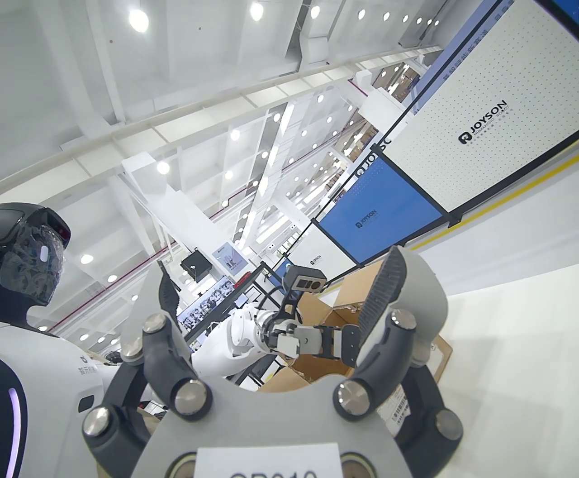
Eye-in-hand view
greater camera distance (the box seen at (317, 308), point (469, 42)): point (469, 42)
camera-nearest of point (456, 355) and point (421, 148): point (456, 355)
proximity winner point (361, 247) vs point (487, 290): point (487, 290)
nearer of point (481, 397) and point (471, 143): point (481, 397)
